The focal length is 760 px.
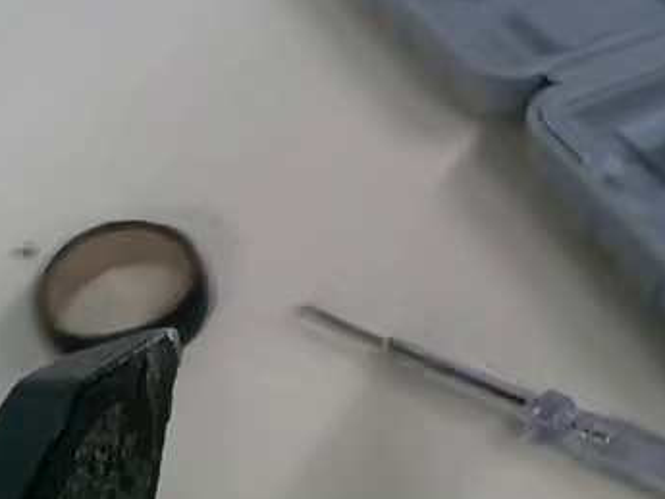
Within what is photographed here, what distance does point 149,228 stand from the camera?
0.615ft

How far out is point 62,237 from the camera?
19.8 centimetres

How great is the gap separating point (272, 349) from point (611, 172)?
0.314 feet

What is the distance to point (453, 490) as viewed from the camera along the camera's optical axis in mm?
147

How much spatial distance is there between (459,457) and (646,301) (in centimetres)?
6.1

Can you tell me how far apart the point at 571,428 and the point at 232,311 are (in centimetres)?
8.0

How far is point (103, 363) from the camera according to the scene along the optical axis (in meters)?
0.081

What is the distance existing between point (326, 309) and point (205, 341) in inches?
1.13

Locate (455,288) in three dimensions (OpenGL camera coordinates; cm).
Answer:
(2.9, -0.9, -18.0)

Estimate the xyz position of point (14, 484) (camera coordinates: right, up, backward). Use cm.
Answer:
(-2.6, -1.9, -6.2)

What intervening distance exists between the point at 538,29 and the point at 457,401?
136 millimetres

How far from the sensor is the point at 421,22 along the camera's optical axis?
23.9 centimetres

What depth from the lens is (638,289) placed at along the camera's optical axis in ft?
0.579

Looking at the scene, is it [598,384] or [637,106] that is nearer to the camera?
[598,384]

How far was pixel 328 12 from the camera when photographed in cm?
26.5

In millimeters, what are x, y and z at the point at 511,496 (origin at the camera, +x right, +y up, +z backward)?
(35, -48, -145)

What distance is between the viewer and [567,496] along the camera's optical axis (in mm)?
144

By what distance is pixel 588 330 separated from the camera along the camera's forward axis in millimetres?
169

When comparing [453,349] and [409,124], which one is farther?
[409,124]

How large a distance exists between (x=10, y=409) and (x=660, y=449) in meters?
0.121
